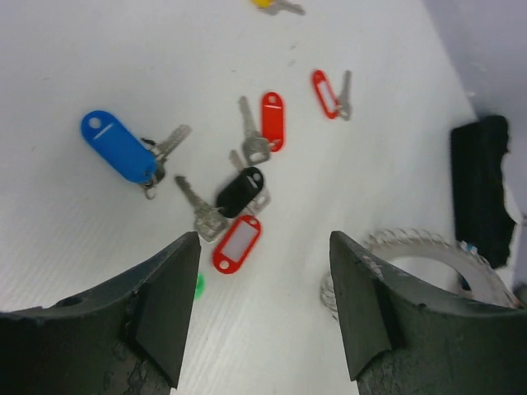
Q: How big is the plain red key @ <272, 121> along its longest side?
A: 48 mm
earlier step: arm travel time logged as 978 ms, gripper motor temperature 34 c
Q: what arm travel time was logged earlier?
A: the arm travel time was logged as 978 ms.
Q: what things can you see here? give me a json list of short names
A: ["keys with red tags", "keys with a blue tag", "key with a black tag", "key with a yellow tag", "small green thing", "curved grey ridged object", "black object", "white table"]
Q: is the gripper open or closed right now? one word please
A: open
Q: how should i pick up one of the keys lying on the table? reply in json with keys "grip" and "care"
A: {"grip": "pinch the plastic tag across its narrow sides", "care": "lift slowly, since the metal part can swing on its ring"}
